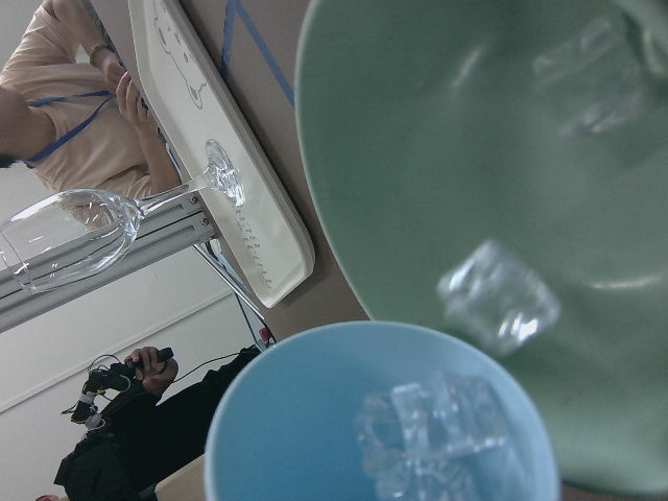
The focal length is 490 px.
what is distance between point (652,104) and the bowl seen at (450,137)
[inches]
approx. 2.4 inches
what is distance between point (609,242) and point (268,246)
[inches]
approx. 13.7 inches
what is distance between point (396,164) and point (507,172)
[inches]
approx. 1.5 inches
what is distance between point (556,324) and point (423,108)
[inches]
approx. 3.3 inches
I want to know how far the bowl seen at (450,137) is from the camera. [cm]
approx. 16.6 centimeters
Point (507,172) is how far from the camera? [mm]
approx. 164 millimeters
